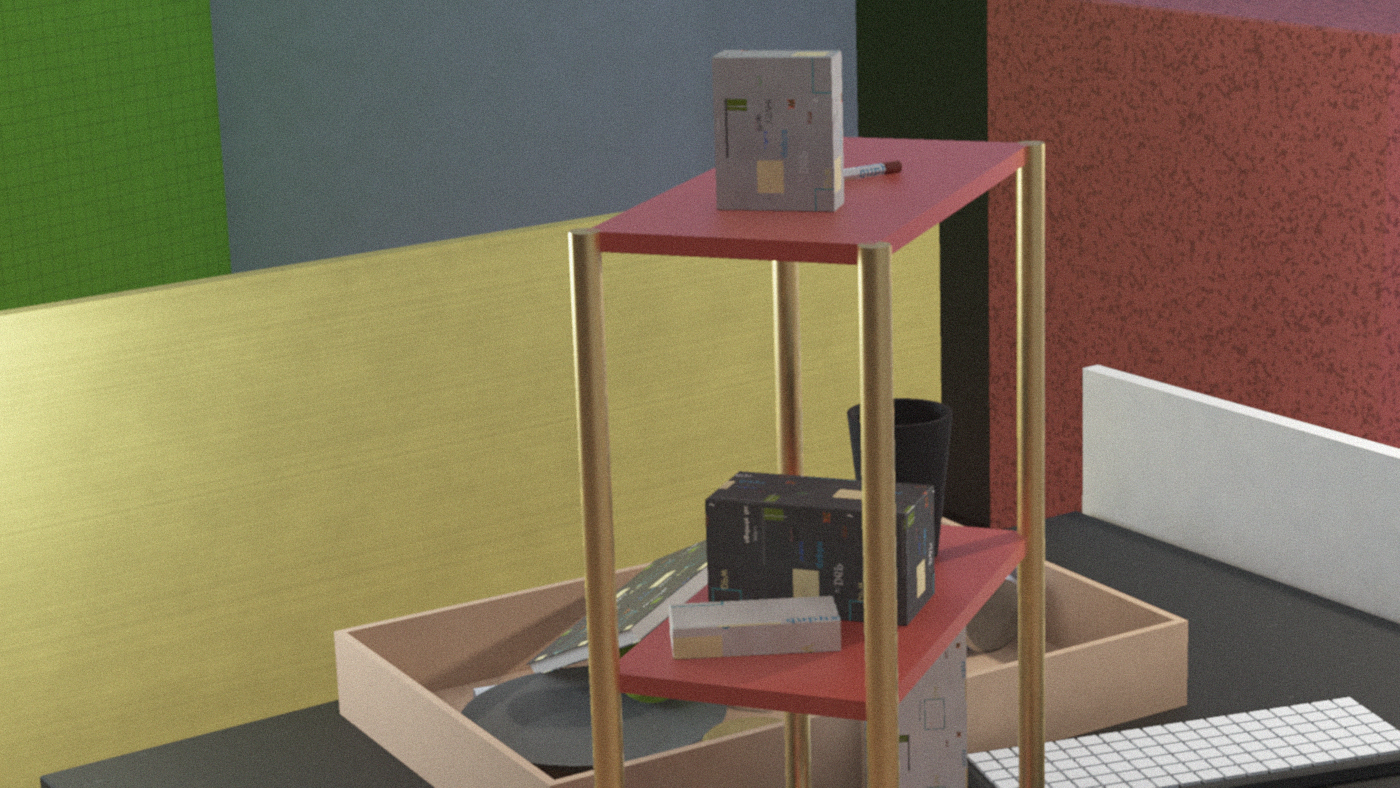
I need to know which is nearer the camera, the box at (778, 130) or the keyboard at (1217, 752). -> the box
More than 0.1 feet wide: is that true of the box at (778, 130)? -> yes
